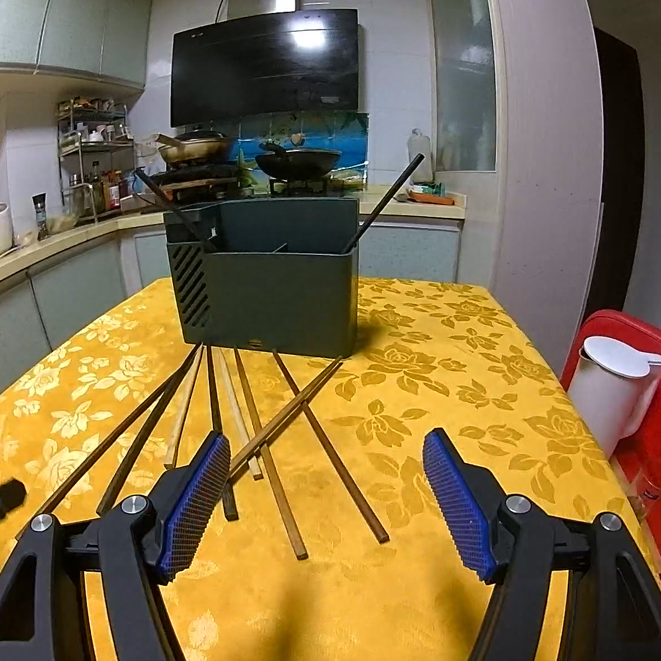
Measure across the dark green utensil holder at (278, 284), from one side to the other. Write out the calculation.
Actual size ≈ 16.8 cm
Opposite edges: (261, 199), (261, 350)
Apparent size = 350 − 199 = 151 px
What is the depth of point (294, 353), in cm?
38.1
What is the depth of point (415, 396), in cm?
30.8
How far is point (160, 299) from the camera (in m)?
0.551
